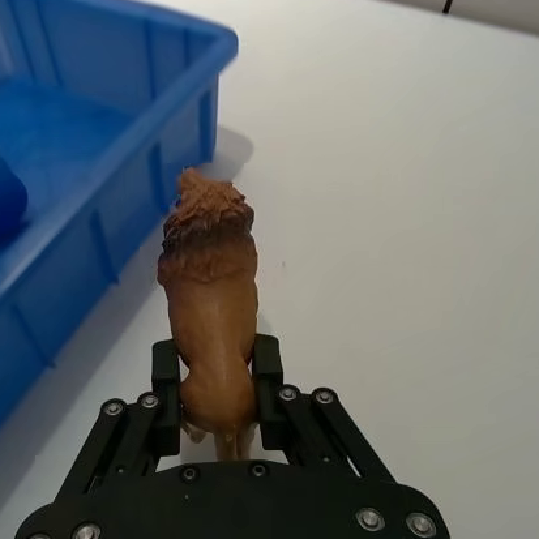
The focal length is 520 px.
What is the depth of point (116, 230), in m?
0.22
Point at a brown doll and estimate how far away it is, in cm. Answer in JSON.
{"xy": [209, 266], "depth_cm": 16.1}
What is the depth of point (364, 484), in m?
0.11
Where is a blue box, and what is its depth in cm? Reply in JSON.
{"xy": [178, 43], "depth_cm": 26.5}
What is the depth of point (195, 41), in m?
0.26
